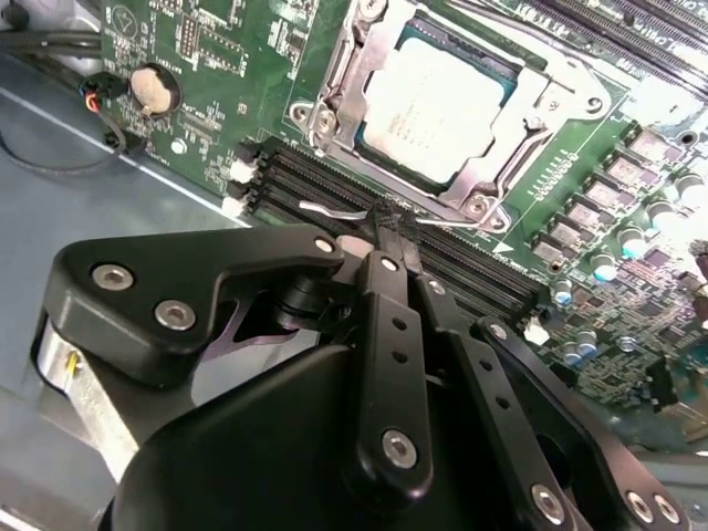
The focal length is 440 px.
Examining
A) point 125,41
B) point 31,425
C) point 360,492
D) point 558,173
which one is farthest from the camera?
point 125,41

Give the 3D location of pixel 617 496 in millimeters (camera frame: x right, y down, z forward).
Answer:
(47, 41, 77)

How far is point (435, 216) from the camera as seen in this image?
0.628ft

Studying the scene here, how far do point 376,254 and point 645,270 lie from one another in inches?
4.85

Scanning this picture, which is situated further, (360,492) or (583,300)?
(583,300)

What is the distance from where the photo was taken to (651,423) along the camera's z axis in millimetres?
204

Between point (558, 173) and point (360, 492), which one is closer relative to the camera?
point (360, 492)

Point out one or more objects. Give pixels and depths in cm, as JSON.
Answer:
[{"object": "thin silver locking lever", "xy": [316, 206], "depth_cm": 20.1}, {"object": "cpu cover", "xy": [340, 105], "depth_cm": 16.9}, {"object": "coin battery", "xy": [154, 92], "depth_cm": 19.2}]

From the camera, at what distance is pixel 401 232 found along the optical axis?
0.488 feet

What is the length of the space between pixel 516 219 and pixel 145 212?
164mm

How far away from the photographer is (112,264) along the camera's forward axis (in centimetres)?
7.4

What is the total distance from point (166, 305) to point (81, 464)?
0.089m

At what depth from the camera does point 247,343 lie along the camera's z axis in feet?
0.337

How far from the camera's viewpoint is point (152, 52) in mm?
188

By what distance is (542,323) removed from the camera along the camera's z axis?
186mm

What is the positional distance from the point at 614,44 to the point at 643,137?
0.102 feet

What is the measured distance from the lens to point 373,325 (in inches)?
3.43

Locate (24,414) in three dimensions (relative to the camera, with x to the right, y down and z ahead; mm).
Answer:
(-99, 46, 132)
